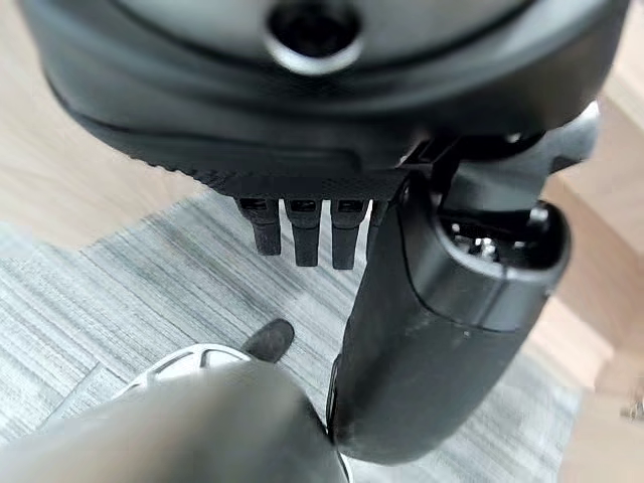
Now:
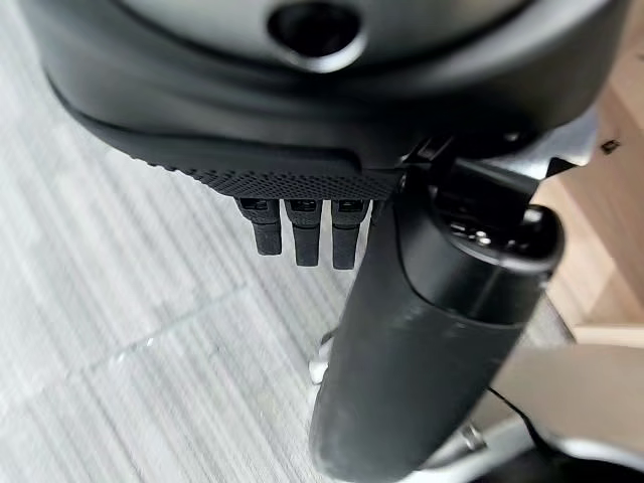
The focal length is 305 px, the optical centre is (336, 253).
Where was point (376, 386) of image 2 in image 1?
moved
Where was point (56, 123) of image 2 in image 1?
out of view
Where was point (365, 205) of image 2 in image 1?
on the gripper
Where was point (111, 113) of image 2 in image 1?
on the gripper
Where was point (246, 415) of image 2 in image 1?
out of view
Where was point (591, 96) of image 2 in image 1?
on the gripper
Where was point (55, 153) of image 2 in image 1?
out of view
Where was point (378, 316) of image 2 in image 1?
on the gripper
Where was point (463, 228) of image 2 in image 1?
on the gripper
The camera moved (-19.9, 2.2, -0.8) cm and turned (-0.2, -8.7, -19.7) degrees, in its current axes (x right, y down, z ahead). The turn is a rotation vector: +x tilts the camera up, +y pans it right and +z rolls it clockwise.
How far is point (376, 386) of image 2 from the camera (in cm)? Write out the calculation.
Match in image 1: it moved, so can't triangulate
Estimated depth ≈ 7.6 cm
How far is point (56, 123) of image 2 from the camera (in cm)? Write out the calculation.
Match in image 1: out of view, so can't triangulate
Estimated depth ≈ 56.1 cm
